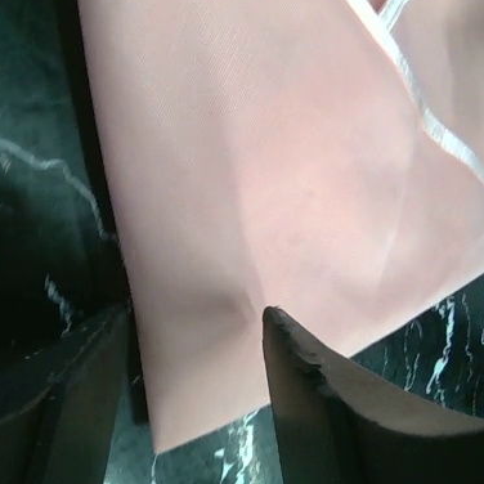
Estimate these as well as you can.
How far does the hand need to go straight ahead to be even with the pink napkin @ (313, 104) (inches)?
Around 2.2 inches to go.
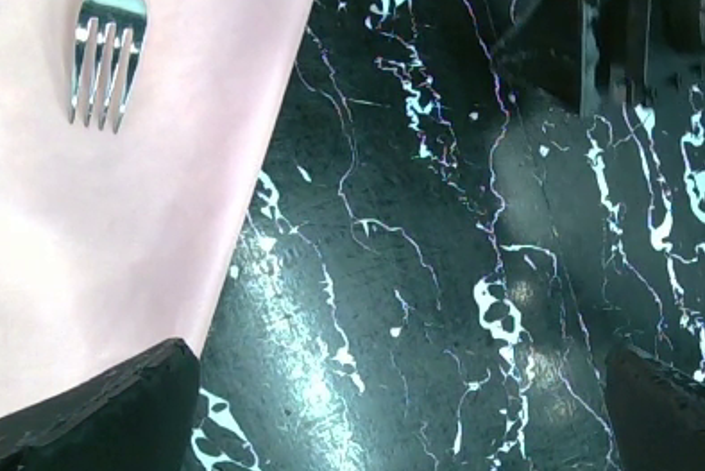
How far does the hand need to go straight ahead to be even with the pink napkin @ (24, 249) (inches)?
Around 4.6 inches to go.
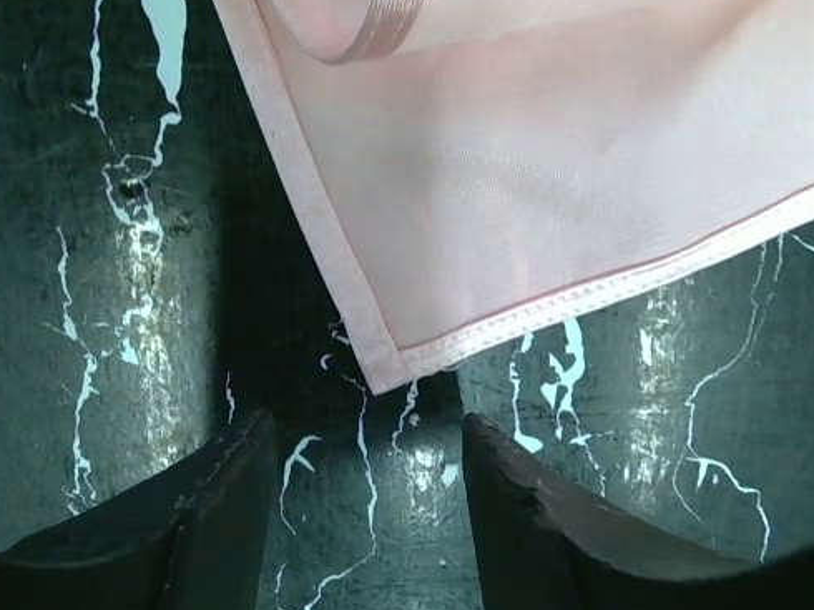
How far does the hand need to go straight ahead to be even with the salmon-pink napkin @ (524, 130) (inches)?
Around 1.9 inches to go.
